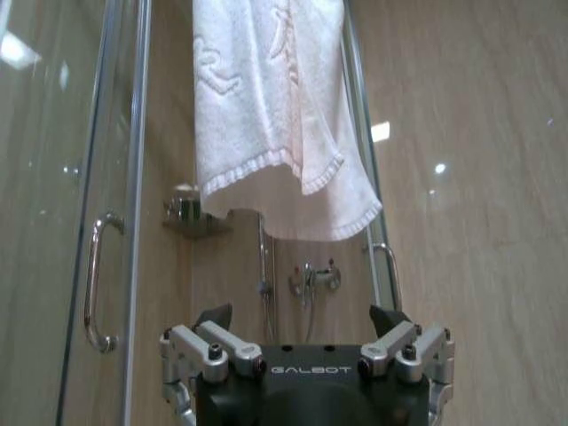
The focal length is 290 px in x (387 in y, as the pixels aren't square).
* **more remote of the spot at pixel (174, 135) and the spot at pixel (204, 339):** the spot at pixel (174, 135)
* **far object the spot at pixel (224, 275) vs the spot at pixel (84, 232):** the spot at pixel (224, 275)
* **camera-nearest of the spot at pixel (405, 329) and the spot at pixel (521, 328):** the spot at pixel (405, 329)
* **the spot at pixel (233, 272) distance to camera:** 129.4 cm
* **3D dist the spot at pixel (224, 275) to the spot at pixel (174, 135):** 55.3 cm
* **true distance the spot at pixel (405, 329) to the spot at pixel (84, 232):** 49.4 cm
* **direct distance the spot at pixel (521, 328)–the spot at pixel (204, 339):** 111.0 cm
